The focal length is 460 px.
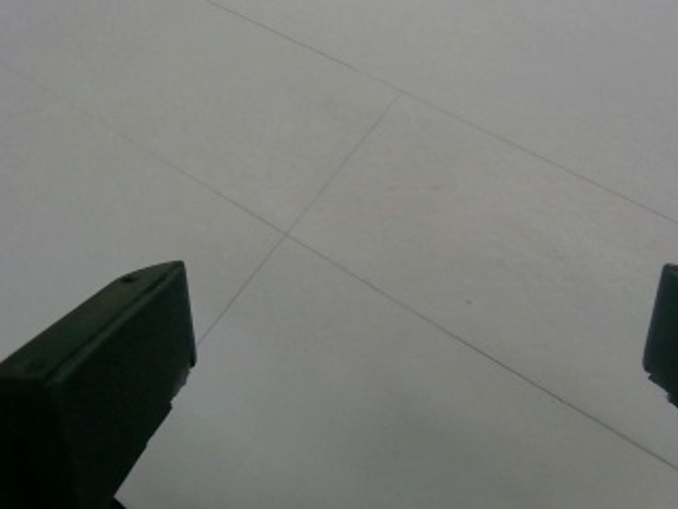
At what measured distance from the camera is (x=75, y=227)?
20.5cm

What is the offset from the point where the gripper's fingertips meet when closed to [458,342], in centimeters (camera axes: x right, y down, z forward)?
(2.8, 2.7, 6.1)

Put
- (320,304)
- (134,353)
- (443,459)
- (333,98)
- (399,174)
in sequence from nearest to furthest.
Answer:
1. (134,353)
2. (443,459)
3. (320,304)
4. (399,174)
5. (333,98)

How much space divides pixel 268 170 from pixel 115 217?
6.8 cm

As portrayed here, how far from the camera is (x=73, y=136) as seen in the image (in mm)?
226

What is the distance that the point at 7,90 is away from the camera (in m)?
0.240

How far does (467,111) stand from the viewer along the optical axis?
215 millimetres

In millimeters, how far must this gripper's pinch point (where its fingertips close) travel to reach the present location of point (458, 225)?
89

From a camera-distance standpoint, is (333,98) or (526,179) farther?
(333,98)

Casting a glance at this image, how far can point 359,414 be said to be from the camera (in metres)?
0.165

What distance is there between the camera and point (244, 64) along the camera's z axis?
23.7 cm

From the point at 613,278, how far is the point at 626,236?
2.1cm

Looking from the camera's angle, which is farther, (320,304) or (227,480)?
(320,304)

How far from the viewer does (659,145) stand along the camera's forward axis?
0.199m

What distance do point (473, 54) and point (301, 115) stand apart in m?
0.094

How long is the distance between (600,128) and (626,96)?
0.025m

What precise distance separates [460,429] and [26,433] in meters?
0.136

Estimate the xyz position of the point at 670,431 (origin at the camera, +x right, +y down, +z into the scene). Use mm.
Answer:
(117, 62, 153)

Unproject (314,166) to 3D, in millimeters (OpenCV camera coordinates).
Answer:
(-11, -40, 209)

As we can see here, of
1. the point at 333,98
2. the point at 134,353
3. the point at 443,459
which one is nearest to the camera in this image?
the point at 134,353

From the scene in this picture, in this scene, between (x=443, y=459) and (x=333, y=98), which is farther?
(x=333, y=98)

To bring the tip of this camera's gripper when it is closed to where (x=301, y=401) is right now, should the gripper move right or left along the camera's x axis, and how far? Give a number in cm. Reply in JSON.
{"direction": "left", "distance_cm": 3.1}

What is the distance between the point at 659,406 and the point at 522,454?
0.054m

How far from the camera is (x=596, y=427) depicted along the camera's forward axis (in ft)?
0.511

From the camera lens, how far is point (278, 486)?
0.518 ft

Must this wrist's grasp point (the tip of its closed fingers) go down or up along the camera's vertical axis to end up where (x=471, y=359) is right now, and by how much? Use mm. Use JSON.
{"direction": "down", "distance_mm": 33}

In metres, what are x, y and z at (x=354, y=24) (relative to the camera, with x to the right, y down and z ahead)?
(0.009, -0.122, 0.244)
